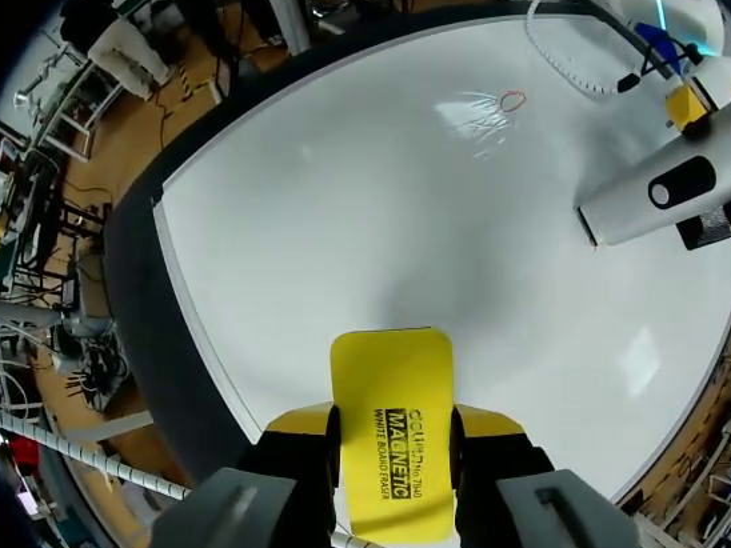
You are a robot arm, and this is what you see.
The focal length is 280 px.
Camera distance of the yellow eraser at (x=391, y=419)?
9.5 cm

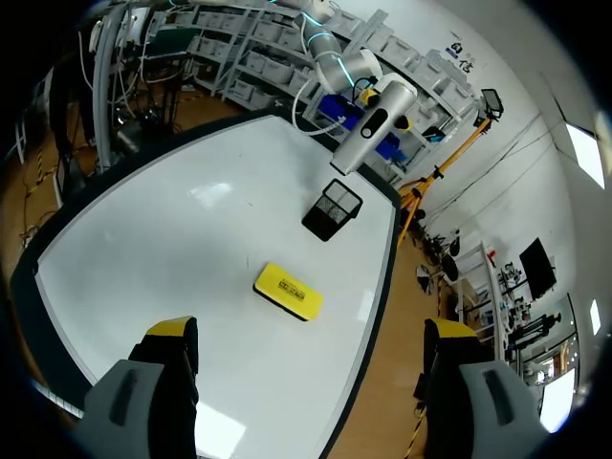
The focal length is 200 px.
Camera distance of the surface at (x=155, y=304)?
21.1 cm

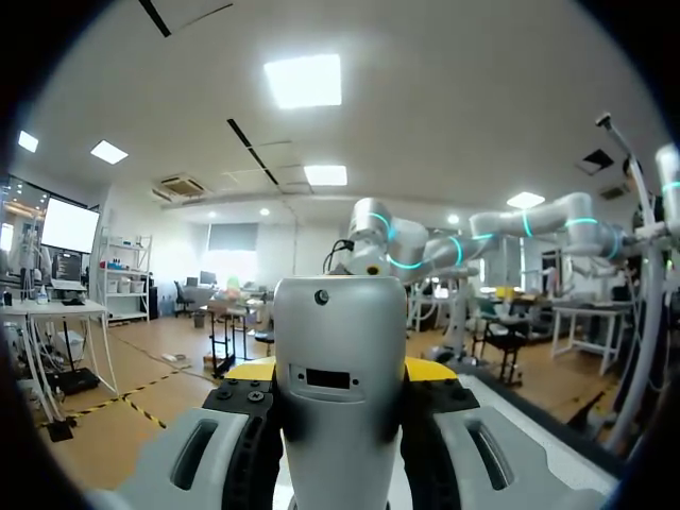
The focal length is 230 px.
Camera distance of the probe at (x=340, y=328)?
7.1 cm

